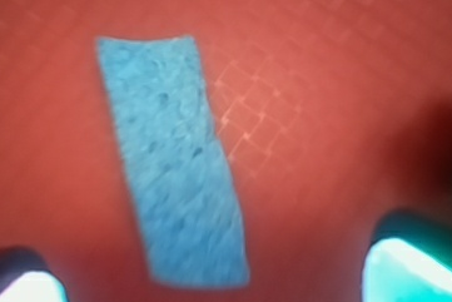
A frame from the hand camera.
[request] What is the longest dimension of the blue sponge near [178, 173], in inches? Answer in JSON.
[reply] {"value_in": 2.6}
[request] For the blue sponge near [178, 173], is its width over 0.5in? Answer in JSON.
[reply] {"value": true}
